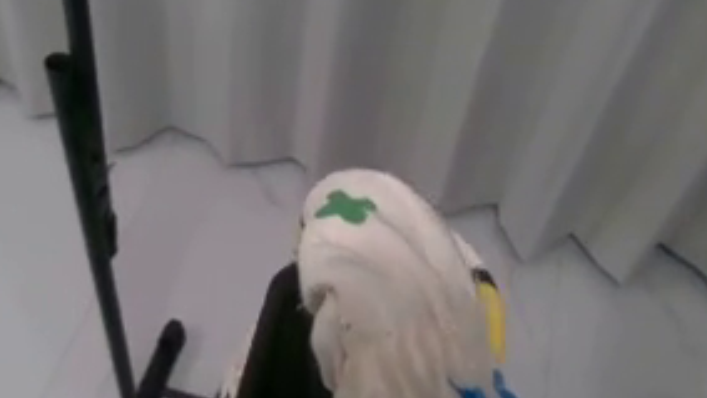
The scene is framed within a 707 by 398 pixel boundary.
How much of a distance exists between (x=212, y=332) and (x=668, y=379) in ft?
2.649

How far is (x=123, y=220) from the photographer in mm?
1498

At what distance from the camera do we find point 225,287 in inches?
56.77

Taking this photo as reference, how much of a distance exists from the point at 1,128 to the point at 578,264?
1.177m

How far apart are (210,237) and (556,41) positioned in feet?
2.246

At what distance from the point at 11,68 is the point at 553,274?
1.136m

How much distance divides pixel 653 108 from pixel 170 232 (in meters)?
0.849

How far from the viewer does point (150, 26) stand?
146.2 cm

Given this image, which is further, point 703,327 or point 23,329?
point 703,327

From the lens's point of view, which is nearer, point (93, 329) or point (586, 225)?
point (93, 329)

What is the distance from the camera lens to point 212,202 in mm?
1561

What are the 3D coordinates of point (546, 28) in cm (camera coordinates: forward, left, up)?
(130.2, -28.8, 25.3)

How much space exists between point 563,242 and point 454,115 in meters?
0.380

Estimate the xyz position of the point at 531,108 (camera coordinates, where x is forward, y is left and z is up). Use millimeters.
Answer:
(1423, -294, 146)

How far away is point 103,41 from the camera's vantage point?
4.719 ft

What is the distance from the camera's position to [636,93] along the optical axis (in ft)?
4.306

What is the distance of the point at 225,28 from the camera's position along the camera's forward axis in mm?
1405

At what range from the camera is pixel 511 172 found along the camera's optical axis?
1.539 metres

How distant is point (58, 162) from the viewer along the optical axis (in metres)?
1.555

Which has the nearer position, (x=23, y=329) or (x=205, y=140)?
(x=23, y=329)

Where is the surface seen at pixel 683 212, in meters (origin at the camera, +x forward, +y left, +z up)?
(1.461, -0.563, -0.030)
